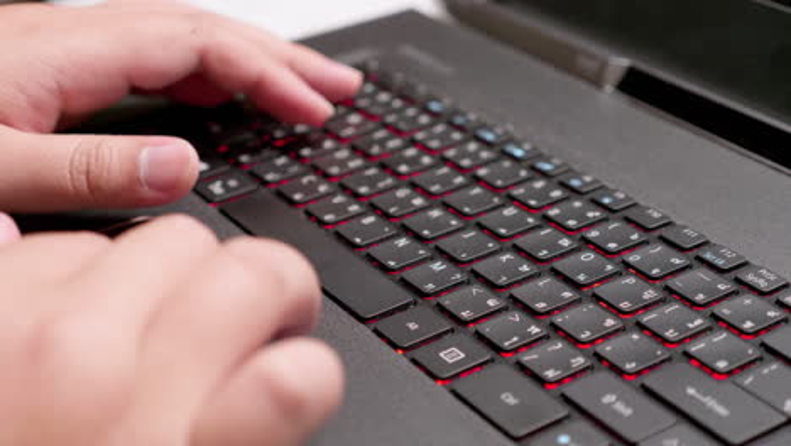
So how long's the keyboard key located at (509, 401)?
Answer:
0.9 inches
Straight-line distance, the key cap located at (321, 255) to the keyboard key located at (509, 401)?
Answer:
3.1 inches
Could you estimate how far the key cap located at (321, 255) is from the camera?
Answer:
14.8 inches
